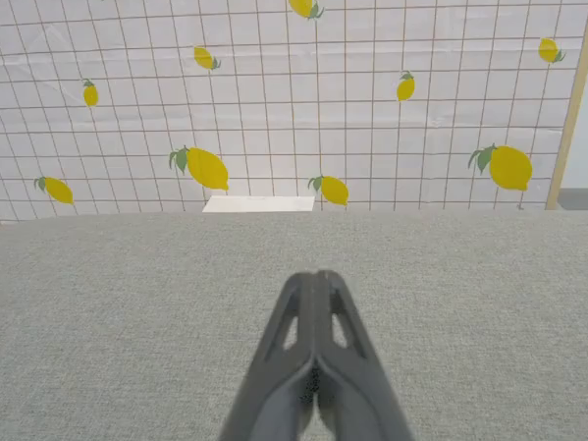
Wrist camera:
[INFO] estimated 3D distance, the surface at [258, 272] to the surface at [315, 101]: 60 cm.
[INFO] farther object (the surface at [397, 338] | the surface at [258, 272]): The surface at [258, 272].
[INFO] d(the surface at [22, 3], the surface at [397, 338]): 92 cm.
